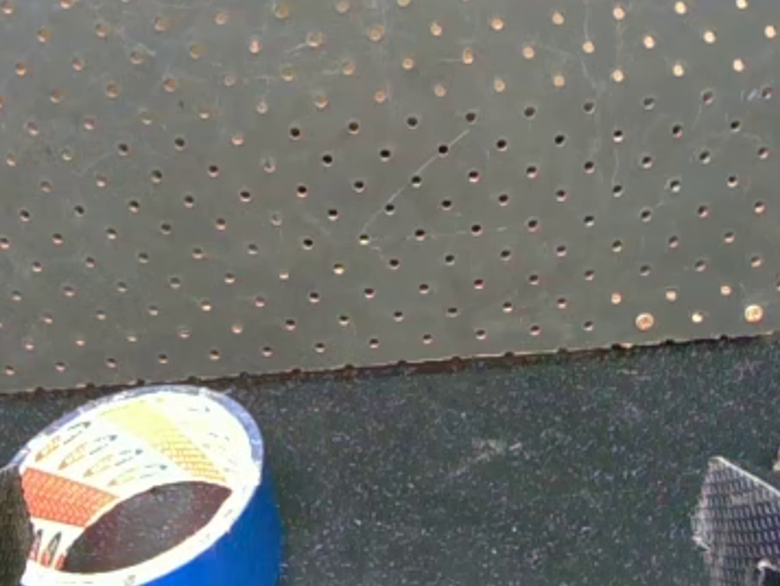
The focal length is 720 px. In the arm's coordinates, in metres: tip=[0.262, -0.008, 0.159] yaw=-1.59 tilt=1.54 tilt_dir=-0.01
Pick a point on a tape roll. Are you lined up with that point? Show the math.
Tape roll: pixel (145, 482)
Spot straight below the gripper: below the picture
Error right in the picture ~ -0.106 m
Error up in the picture ~ 0.135 m
Picture right, in the arm's axes = (cos(yaw), sin(yaw)) = (cos(-1.59), sin(-1.59)) = (-0.019, -1.000)
Picture up, in the arm's axes = (-sin(yaw), cos(yaw)) = (1.000, -0.019)
Move = error right * picture right + error up * picture up = -0.106 * (-0.019, -1.000) + 0.135 * (1.000, -0.019) = (0.137, 0.103) m
Goal = tip + move = (0.262, -0.008) + (0.137, 0.103) = (0.399, 0.095) m
Distance to move = sqrt(0.137**2 + 0.103**2) = 0.171 m
Lined up (within 0.02 m)? 0.171 >= 0.02, so no
